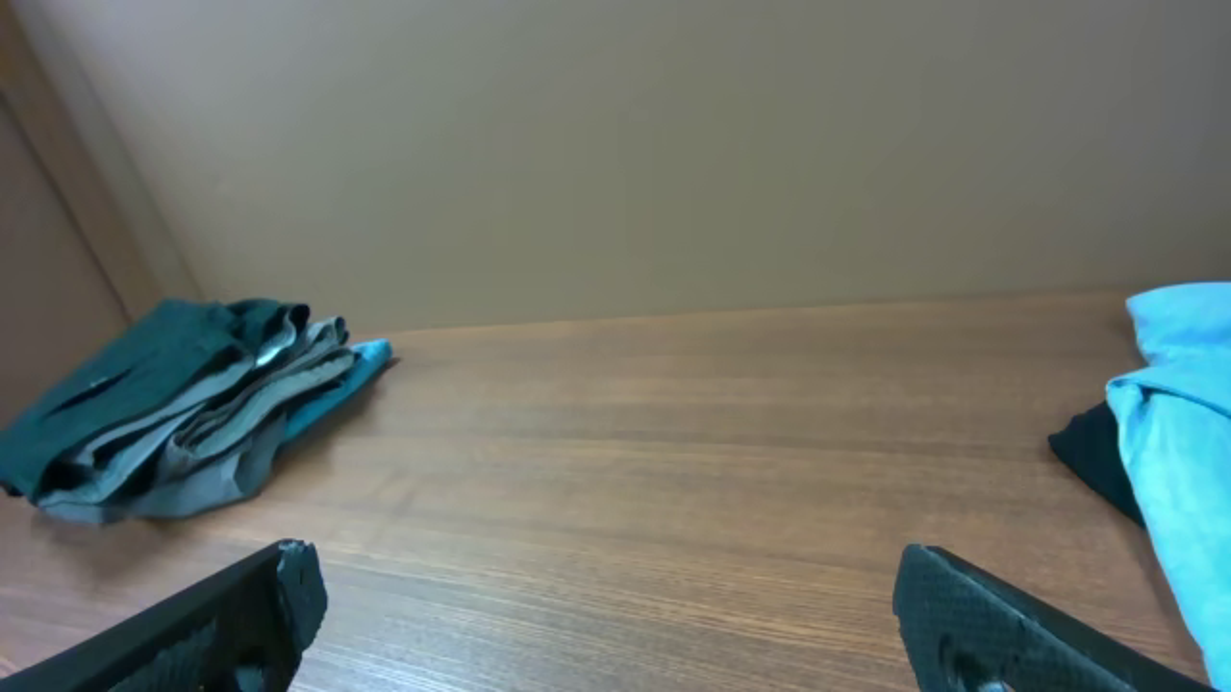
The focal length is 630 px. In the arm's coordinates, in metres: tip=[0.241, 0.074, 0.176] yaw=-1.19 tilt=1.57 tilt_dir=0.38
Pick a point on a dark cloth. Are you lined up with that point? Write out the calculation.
Dark cloth: at (1083, 443)
Spot straight below the gripper: below the picture
Error right in the picture ~ 0.229 m
Error up in the picture ~ 0.220 m
Picture right, in the arm's axes = (cos(yaw), sin(yaw)) = (cos(-1.19), sin(-1.19)) = (0.372, -0.928)
Picture up, in the arm's axes = (-sin(yaw), cos(yaw)) = (0.928, 0.372)
Move = error right * picture right + error up * picture up = 0.229 * (0.372, -0.928) + 0.220 * (0.928, 0.372) = (0.289, -0.131) m
New position = tip + move = (0.241, 0.074) + (0.289, -0.131) = (0.530, -0.057) m
Length of the move = sqrt(0.289**2 + (-0.131)**2) = 0.317 m
Lined up (within 0.02 m)? 0.317 >= 0.02, so no
